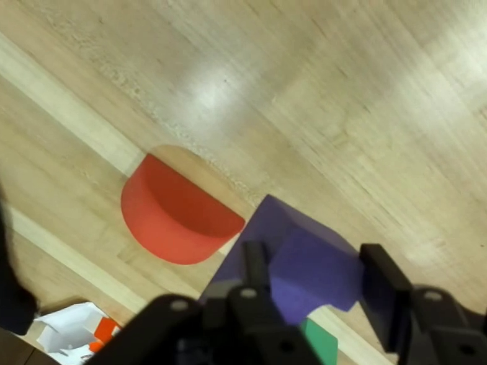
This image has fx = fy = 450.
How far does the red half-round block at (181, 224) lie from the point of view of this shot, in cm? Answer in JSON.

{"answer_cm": 27.4}

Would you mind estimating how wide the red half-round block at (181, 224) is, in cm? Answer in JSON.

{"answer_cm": 5.2}

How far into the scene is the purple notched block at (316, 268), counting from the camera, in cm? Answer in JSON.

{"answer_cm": 16.1}

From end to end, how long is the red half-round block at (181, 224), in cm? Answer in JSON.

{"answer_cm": 7.3}

